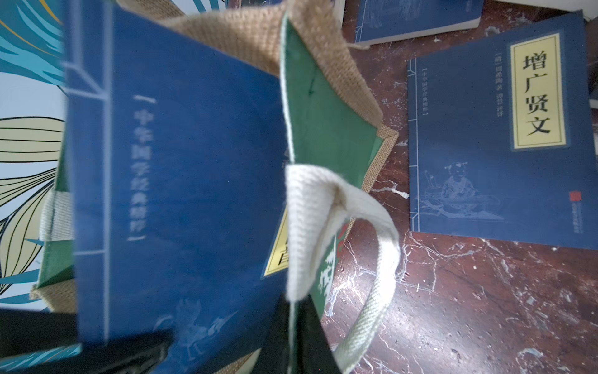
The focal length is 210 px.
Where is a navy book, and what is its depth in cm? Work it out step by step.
Position in the image: (503, 175)
Edge pixels: (501, 33), (504, 239)
Size in pixels = sqrt((504 - 501)^2 + (239 - 33)^2) = 206 px
True size ≈ 18.3 cm
Distance = focal length * true size / size in pixels = 210 * 18.3 / 206 = 18.7 cm
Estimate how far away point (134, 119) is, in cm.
6.3
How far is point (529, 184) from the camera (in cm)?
18.6
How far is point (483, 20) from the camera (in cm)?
21.8
